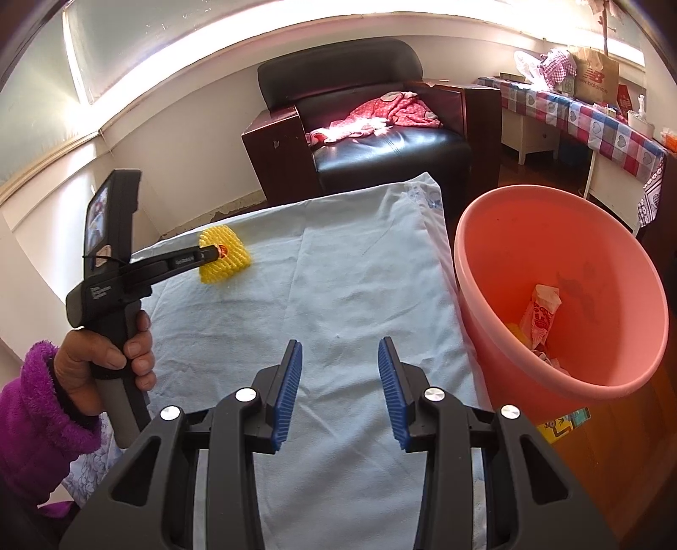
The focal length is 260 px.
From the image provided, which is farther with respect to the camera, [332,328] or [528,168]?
[528,168]

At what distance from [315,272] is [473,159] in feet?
2.802

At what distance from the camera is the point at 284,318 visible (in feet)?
0.738

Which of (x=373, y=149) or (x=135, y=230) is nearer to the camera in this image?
(x=373, y=149)

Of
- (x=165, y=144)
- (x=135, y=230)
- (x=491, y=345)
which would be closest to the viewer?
(x=491, y=345)

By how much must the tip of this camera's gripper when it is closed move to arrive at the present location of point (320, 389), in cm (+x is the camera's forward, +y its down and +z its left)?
(4.2, 4.1, 1.4)

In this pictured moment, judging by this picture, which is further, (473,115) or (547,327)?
(473,115)

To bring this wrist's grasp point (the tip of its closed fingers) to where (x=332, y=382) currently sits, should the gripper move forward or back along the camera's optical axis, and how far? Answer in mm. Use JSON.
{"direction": "forward", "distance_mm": 44}

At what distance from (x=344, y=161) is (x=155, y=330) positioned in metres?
0.712

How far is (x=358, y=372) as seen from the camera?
0.174 metres

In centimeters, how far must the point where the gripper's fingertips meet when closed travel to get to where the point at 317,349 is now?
7.1

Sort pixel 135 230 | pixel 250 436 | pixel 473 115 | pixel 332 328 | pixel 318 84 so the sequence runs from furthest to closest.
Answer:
pixel 135 230 > pixel 318 84 > pixel 473 115 > pixel 332 328 > pixel 250 436

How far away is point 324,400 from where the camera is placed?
0.540ft

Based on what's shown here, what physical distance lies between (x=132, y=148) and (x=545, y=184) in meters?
2.375

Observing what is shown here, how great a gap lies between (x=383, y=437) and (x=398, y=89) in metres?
1.334

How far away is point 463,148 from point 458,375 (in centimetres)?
86.8

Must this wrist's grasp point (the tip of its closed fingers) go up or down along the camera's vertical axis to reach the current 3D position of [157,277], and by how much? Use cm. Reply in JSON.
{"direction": "up", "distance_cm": 3.7}

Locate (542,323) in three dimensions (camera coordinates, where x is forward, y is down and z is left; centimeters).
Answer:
(25.4, 5.6, -25.8)

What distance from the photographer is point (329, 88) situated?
981 millimetres

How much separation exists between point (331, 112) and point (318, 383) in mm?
1164

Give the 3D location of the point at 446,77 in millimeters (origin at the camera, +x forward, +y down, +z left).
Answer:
(1135, -1226, -655)

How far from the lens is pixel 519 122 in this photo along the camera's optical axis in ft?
3.456

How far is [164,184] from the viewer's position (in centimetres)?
126.9

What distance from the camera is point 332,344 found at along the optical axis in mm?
195

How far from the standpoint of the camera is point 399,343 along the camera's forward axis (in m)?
0.181

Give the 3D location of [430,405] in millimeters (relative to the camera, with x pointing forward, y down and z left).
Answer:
(72, 40, -29)

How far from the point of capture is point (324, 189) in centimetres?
79.8
